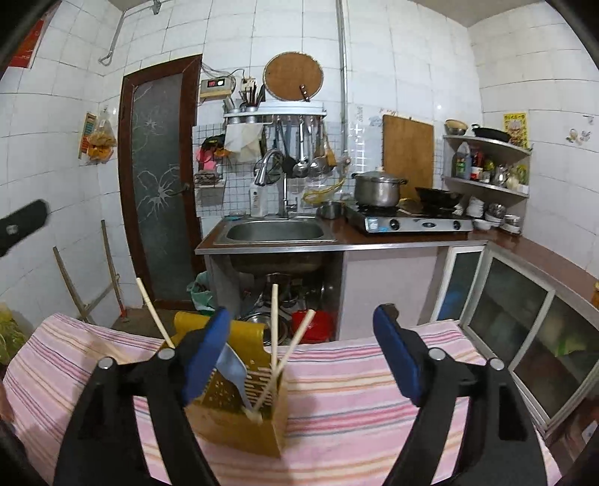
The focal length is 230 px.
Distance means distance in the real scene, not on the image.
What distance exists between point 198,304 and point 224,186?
72.1 cm

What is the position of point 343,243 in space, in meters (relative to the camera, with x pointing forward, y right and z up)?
(0.938, 0.179, 0.006)

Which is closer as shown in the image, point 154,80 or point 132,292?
point 154,80

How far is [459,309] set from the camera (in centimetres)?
119.9

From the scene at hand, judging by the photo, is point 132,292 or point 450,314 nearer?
point 450,314

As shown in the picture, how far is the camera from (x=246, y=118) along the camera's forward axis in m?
1.15

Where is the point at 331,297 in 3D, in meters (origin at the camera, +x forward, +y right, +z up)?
(1.155, 0.159, -0.268)

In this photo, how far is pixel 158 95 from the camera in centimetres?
109.4

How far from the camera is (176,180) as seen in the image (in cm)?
131.8

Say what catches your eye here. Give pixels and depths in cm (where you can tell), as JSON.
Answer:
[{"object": "yellow utensil holder", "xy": [240, 419], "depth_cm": 15.3}, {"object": "spoon", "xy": [234, 368]}, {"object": "striped bench", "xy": [374, 411], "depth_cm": 25.2}]

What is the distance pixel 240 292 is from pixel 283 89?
4.152 feet

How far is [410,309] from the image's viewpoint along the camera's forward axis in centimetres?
120.8

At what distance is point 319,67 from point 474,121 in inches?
55.05

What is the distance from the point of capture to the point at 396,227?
1.00 metres

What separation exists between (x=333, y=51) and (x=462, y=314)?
6.428 ft

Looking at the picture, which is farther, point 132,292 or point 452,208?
point 132,292

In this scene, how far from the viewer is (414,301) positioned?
1.19 meters

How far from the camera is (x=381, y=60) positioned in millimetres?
1150
